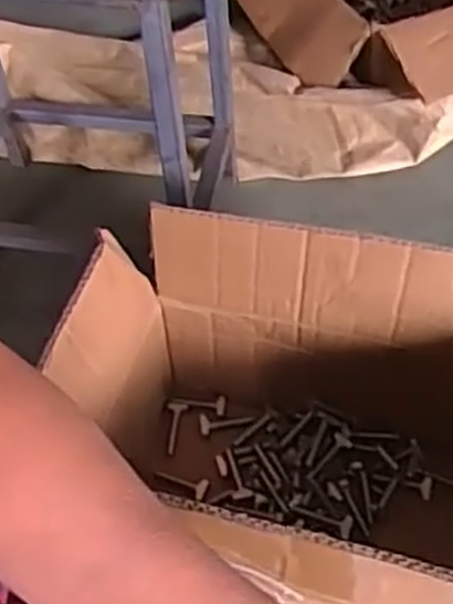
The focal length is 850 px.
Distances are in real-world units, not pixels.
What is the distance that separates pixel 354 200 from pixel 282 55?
25.3cm

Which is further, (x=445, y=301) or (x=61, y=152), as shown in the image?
(x=61, y=152)

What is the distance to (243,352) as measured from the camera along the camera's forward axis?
0.79 metres

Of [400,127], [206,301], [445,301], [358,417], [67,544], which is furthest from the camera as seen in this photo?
[400,127]

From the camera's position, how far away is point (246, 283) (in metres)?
0.71

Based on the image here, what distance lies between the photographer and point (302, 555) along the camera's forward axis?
1.700ft

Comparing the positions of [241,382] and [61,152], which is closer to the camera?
[241,382]

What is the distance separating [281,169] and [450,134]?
21.2cm

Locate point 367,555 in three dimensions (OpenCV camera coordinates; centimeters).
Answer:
(8.1, 14.5, 50.9)

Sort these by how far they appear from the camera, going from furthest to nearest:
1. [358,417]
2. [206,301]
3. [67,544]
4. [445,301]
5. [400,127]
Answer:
[400,127] > [358,417] > [206,301] > [445,301] > [67,544]

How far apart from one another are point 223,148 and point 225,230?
0.36 m

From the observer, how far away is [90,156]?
3.501 feet

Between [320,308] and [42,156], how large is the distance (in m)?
0.53

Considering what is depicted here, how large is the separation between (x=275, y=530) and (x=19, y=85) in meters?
0.76

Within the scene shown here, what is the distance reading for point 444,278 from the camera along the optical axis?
650 millimetres

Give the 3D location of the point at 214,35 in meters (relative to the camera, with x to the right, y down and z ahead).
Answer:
(-0.012, -0.285, 0.887)

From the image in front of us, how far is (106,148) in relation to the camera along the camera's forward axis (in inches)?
41.40

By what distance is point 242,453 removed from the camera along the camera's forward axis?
2.707 feet

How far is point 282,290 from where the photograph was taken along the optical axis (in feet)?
2.31

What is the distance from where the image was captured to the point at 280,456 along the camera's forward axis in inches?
32.29

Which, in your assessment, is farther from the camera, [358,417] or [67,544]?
[358,417]

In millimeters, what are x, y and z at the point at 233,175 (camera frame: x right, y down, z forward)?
(9, -161, 1066)

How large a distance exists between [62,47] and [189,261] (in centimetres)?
63.0
